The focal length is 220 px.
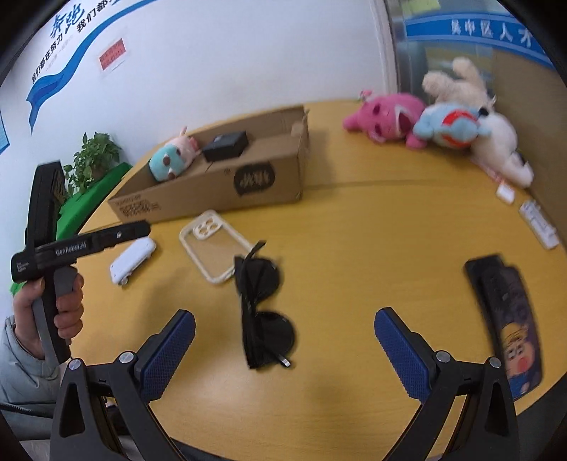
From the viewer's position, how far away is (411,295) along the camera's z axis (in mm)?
205

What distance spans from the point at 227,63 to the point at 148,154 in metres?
0.638

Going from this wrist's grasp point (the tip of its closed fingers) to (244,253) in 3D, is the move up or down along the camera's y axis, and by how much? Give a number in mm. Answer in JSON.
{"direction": "up", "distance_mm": 26}

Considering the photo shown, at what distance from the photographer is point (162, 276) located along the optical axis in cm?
30.6

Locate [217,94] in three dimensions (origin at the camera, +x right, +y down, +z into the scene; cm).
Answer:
(-32.8, -75.3, 85.2)

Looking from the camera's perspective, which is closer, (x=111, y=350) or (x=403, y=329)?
(x=403, y=329)

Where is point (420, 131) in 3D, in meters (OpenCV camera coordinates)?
(0.310, -0.260, 0.371)

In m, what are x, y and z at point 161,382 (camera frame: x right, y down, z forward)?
(-0.049, 0.055, 0.064)

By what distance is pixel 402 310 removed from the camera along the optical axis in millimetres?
197

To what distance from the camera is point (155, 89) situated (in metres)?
0.788

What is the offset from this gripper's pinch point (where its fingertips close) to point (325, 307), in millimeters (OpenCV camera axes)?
(43, 29, 93)

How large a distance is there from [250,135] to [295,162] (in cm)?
37.1

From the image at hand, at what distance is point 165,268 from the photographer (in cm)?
31.6

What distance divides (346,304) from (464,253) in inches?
7.15

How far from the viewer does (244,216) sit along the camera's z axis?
0.356 meters

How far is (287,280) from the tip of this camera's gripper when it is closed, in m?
0.127

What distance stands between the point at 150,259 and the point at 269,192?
0.245m

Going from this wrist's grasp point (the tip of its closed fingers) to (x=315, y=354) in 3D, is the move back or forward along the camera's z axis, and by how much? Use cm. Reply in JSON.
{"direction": "forward", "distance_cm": 6.2}

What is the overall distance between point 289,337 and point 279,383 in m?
0.047

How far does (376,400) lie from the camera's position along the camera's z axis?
0.476ft

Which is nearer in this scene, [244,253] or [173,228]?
[244,253]

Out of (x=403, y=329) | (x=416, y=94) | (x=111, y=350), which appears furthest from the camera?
(x=416, y=94)

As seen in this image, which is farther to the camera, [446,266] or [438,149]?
[438,149]

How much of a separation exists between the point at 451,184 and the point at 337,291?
12.20 inches

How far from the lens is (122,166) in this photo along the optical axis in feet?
3.700

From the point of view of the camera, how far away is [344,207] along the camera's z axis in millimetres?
319

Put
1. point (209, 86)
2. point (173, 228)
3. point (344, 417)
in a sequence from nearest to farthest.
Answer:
1. point (344, 417)
2. point (173, 228)
3. point (209, 86)
